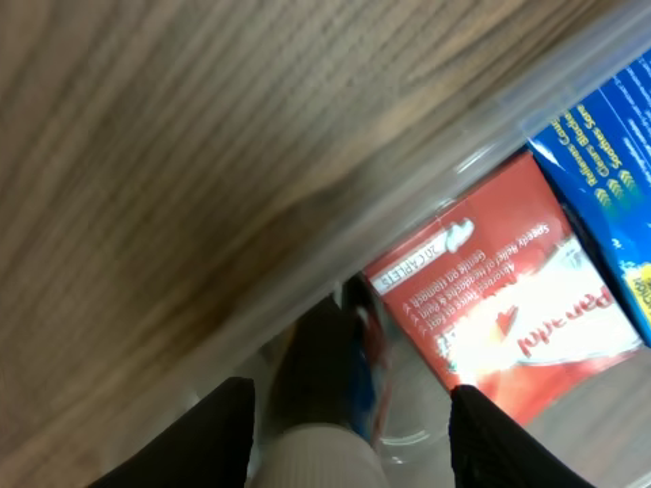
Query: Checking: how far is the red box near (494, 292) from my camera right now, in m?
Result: It's 0.155 metres away.
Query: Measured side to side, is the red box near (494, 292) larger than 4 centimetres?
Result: yes
